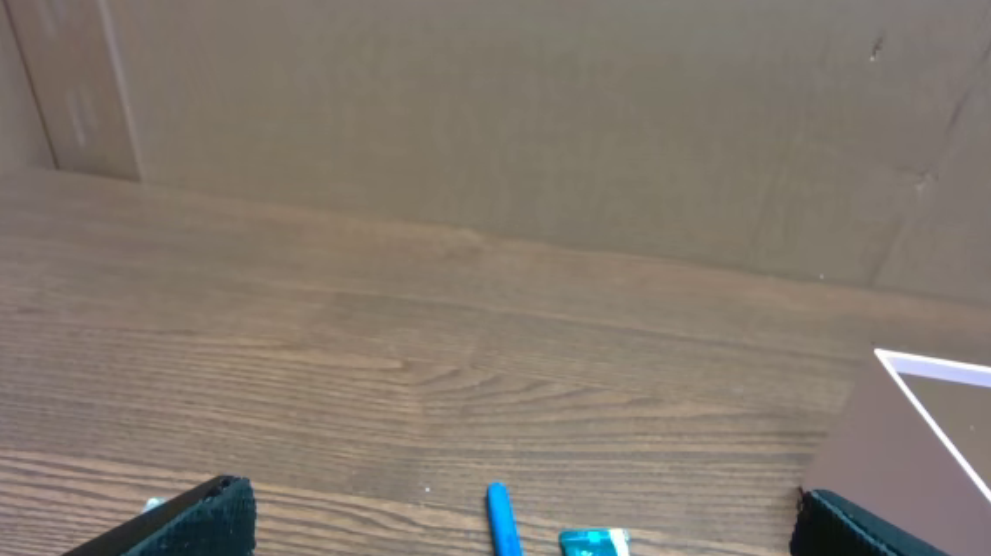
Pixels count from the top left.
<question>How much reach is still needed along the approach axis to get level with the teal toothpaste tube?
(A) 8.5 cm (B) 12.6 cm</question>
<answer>(B) 12.6 cm</answer>
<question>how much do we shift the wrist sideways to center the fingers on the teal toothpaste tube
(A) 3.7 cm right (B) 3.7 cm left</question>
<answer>(A) 3.7 cm right</answer>
